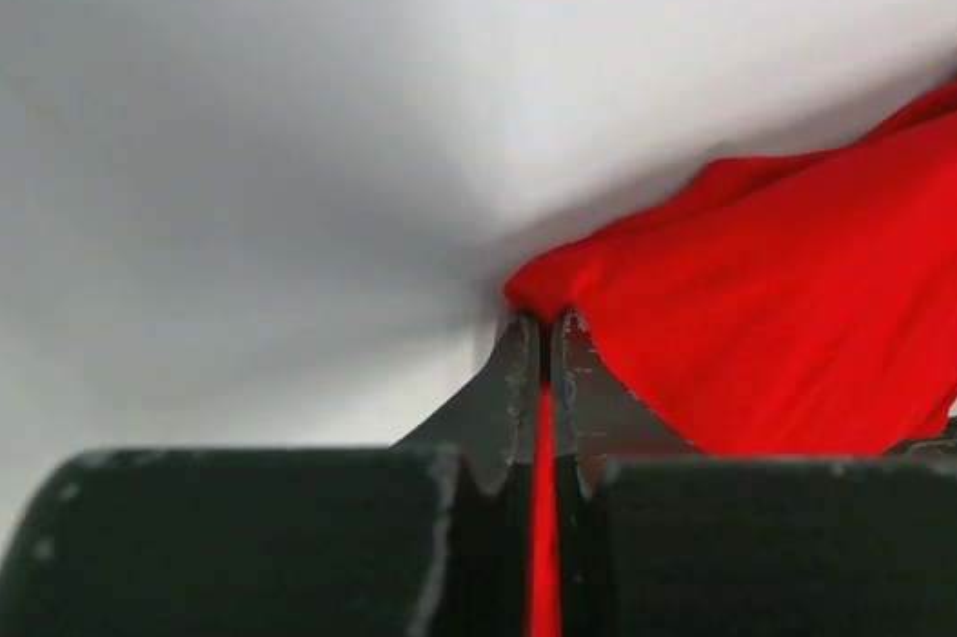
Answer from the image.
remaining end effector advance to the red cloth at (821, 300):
3 cm
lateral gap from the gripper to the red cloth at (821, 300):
Right by 7 cm
